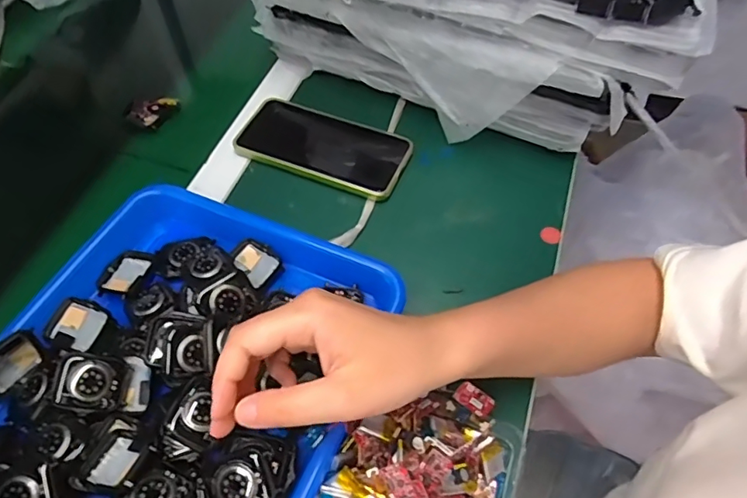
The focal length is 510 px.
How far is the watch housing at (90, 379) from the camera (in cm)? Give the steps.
Opposite edges: (55, 382), (124, 382)
Actual size ~ 4.5 cm
Size in the image = 124 - 55 = 69 px
Depth = focal length * actual size / size in the image = 510 * 4.5 / 69 = 33.3 cm
